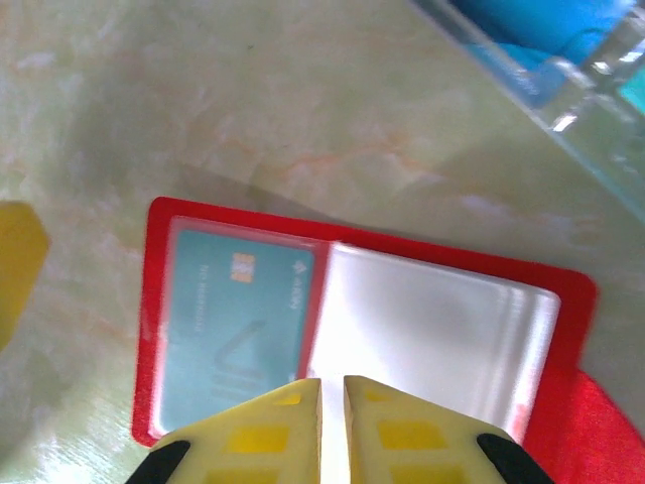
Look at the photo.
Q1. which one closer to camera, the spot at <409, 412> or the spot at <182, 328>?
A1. the spot at <409, 412>

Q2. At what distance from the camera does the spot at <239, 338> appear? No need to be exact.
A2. 17 centimeters

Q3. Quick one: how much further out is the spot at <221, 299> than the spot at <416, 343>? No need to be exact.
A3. 3 centimeters

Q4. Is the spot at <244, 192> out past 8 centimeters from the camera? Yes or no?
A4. yes

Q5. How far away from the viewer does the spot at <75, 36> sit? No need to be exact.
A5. 19 centimeters

